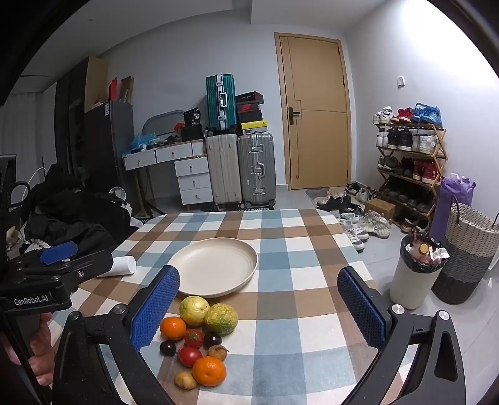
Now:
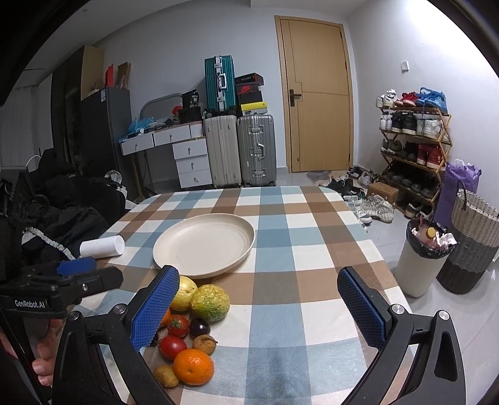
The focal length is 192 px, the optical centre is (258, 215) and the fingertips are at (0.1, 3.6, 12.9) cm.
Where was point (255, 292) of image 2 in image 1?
[259, 309]
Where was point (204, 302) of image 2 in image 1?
[217, 318]
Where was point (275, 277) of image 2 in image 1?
[276, 296]
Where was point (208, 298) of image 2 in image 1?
[220, 315]
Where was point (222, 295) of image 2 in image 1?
[232, 312]
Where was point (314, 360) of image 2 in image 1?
[310, 365]
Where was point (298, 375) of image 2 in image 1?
[296, 377]
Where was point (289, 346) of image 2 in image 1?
[288, 354]
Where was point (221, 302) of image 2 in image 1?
[231, 318]
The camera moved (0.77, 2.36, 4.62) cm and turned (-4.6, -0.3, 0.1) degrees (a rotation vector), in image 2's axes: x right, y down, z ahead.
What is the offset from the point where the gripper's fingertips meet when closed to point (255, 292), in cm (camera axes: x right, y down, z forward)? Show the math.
In image 1: (259, 309)
Lens distortion: small
With the camera's turn undone = (259, 309) rotated by (4.6, 0.3, -0.1) degrees = (260, 291)
Parallax in x = 260 − 255 = 5 px, too small to triangulate
Depth ≈ 27.0 cm
Right of the camera ≈ -0.4 cm
Down from the camera ≈ 11.5 cm
Offset = (right, down, depth) − fingertips = (-0.4, 11.5, 27.0) − (0.1, 3.6, 12.9) = (-0.5, 7.9, 14.1) cm
Is that point where the fingertips would close? no
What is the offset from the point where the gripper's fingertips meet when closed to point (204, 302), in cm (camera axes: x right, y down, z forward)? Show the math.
In image 1: (217, 318)
Lens distortion: noticeable, but triangulation still works here
With the camera's turn undone = (217, 318) rotated by (4.6, 0.3, -0.1) degrees = (220, 299)
Parallax in x = 220 − 204 = 16 px
Pixels from centre = 220 − 258 = -38 px
Depth = (focal length × move right − pixels from centre × move ahead) ÷ parallax = (192 × 0.77 − (-38) × 4.62) ÷ 16 = (147.84 − (-175.56)) ÷ 16 = 323.4 ÷ 16 = 20.2 cm
Right of the camera ≈ -6.3 cm
Down from the camera ≈ 10.2 cm
Offset = (right, down, depth) − fingertips = (-6.3, 10.2, 20.2) − (0.1, 3.6, 12.9) = (-6.4, 6.6, 7.3) cm
Is that point where the fingertips would close? no
